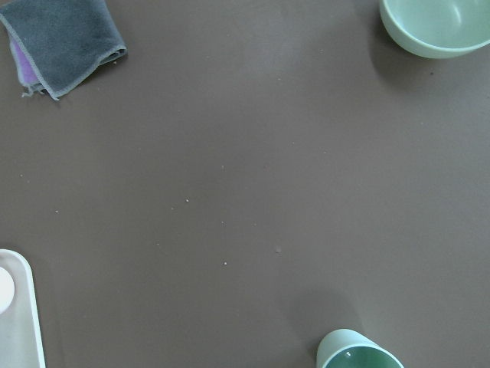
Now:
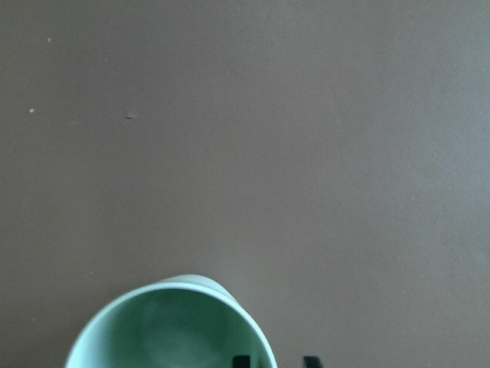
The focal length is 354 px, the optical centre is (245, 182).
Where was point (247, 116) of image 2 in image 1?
[341, 232]
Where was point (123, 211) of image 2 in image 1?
[291, 305]
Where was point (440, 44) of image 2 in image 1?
[440, 156]
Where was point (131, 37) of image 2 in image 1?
[264, 207]
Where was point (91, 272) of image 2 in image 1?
[284, 343]
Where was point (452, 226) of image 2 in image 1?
[479, 262]
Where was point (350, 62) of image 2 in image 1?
[390, 184]
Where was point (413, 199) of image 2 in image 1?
[451, 253]
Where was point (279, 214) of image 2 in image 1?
[376, 283]
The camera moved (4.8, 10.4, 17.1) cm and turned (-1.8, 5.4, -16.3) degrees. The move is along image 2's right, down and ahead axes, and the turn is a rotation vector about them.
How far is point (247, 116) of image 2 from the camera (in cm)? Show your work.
In image 1: (341, 232)
Lens distortion: small
Corrected for the turn = (341, 232) rotated by (1.8, -5.4, 16.3) degrees = (290, 240)
Parallax in y = 240 - 116 = 124 px
Pixels from centre = 240 - 182 = 58 px
Depth = (focal length * move down - pixels from centre * move ahead) / parallax = (354 * 10.4 - 58 * 17.1) / 124 = (3681.6 - 991.8) / 124 = 2689.8 / 124 = 21.7 cm
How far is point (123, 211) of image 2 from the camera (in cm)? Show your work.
In image 1: (291, 305)
Lens distortion: small
Corrected for the turn = (291, 305) rotated by (1.8, -5.4, 16.3) degrees = (223, 296)
Parallax in x = 223 - 123 = 100 px
Pixels from centre = 223 - 245 = -22 px
Depth = (focal length * move right - pixels from centre * move ahead) / parallax = (354 * 4.8 - (-22) * 17.1) / 100 = (1699.2 - (-376.2)) / 100 = 2075.4 / 100 = 20.8 cm
